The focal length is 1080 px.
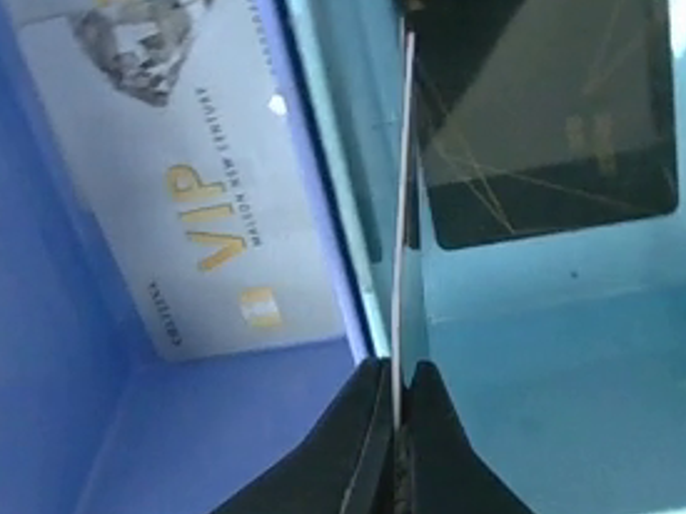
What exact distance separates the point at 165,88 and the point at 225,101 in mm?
12

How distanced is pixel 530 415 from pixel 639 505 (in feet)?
0.100

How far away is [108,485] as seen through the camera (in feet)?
0.744

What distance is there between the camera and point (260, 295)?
24.9cm

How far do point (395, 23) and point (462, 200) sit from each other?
41mm

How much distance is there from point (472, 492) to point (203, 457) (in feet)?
0.473

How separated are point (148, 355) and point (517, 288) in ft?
0.286

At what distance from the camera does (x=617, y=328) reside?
9.09 inches

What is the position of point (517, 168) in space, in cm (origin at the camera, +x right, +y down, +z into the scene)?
(3.7, -1.8, 22.0)

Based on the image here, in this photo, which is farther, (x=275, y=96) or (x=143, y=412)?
(x=143, y=412)

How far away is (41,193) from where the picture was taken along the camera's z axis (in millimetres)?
222

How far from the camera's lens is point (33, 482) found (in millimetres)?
208

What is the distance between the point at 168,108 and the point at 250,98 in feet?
0.055

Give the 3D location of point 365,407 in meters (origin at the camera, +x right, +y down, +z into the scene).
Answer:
(0.003, 0.017, 0.120)

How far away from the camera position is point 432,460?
0.336 ft

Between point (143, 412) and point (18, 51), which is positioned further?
point (143, 412)

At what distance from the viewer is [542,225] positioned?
0.748ft

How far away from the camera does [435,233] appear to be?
9.03 inches

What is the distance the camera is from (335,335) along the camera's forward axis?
254 mm

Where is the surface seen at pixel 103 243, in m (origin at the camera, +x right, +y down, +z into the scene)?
(-0.051, -0.003, 0.240)
